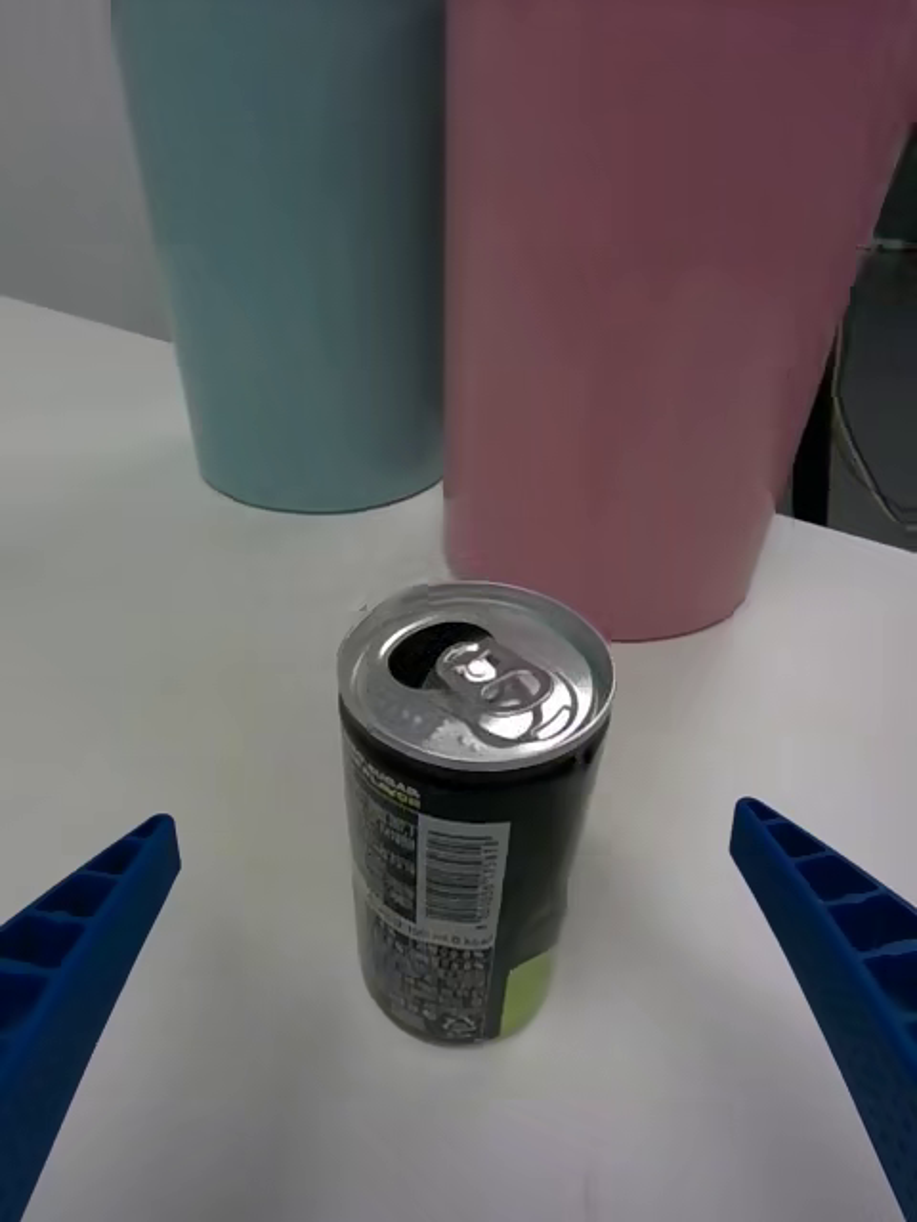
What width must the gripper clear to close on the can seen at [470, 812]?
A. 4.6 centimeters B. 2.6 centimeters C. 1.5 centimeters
A.
